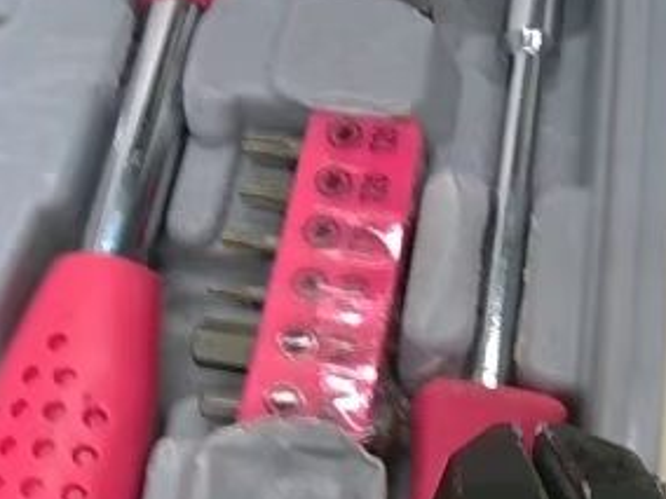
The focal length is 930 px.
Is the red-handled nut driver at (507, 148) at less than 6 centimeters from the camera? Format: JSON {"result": false}
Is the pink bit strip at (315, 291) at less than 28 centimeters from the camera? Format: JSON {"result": true}
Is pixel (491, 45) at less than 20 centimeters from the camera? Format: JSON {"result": true}
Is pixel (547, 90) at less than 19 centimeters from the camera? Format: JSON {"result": true}
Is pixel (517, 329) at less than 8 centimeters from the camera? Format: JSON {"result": false}
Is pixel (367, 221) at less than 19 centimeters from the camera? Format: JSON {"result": true}
